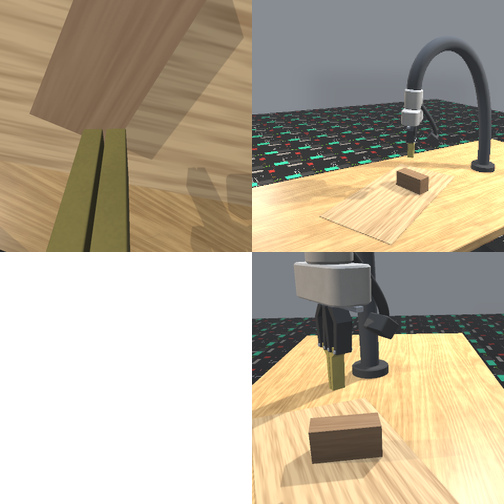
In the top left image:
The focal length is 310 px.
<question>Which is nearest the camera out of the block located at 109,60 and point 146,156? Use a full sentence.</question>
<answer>Looking at the block located at 109,60 and point 146,156, the camera sits closer to the block located at 109,60.</answer>
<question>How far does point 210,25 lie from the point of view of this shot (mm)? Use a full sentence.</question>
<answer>From the viewpoint of this photo, point 210,25 is 170 millimeters away.</answer>
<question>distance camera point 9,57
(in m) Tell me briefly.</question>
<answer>Point 9,57 has a depth from the camera of 0.191 meters.</answer>
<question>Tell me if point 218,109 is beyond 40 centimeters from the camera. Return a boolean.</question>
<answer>false</answer>
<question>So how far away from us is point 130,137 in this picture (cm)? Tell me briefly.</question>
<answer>Point 130,137 appears at a camera distance of 22.1 centimeters.</answer>
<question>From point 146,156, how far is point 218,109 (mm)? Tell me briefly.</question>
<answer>Going straight from point 146,156 to point 218,109 covers 63 millimeters.</answer>
